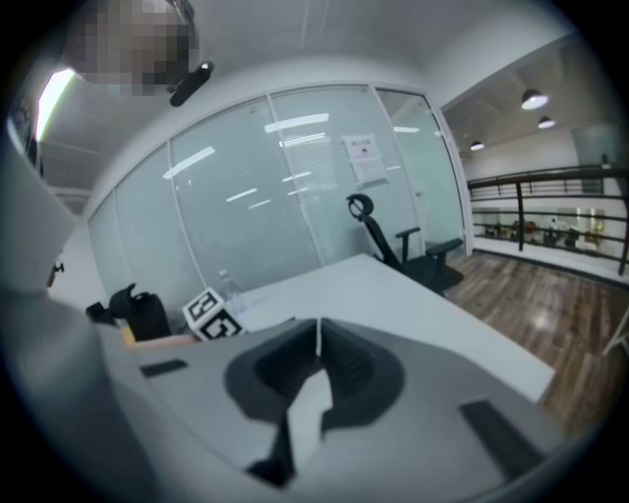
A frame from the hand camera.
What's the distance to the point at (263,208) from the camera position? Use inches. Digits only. 45.2
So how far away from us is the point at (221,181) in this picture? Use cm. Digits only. 106.6
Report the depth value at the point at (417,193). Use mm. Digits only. 1342
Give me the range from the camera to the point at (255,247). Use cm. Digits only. 118.1
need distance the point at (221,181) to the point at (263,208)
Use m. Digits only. 0.459
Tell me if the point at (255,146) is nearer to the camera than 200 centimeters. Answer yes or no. yes
